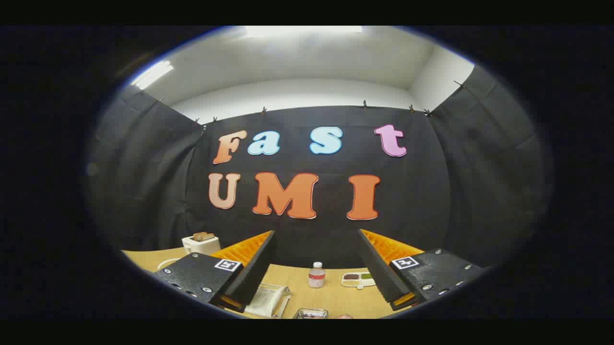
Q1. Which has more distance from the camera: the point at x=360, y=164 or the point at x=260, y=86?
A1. point at x=260, y=86

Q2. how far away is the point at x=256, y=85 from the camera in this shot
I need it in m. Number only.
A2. 1.49

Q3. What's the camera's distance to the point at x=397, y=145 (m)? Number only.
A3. 0.74

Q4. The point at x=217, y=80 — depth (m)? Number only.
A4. 1.35

